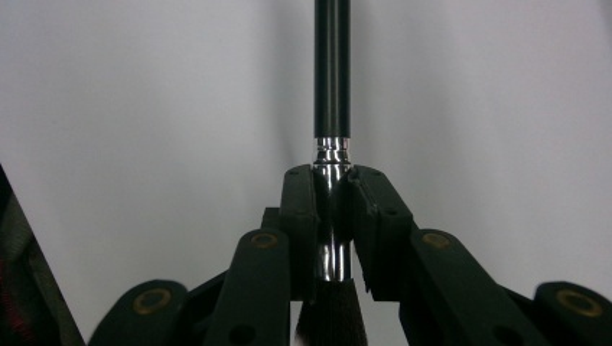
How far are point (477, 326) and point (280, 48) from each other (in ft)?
0.415

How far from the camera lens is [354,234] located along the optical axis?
0.283 feet

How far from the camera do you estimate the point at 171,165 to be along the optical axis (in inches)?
5.52

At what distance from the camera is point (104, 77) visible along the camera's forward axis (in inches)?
5.34

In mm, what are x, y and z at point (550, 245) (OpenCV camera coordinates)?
(120, 36, 153)

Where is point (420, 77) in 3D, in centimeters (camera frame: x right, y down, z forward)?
(5.3, -4.4, 14.3)

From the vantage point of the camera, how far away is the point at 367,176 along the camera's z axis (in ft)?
0.286

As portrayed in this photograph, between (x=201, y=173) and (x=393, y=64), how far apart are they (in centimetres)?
10.0

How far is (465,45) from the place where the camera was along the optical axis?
0.469ft

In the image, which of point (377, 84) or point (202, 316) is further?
point (377, 84)

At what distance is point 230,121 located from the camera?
0.459ft

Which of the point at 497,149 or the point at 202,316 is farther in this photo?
the point at 497,149

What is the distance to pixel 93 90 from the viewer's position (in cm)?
13.6

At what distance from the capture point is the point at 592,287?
0.155 meters

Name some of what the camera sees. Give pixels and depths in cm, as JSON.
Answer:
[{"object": "makeup brush", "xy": [332, 74], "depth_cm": 8.5}]

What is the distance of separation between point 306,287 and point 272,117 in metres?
0.087

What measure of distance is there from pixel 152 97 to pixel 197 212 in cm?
5.5

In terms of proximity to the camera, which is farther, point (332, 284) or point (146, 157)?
point (146, 157)
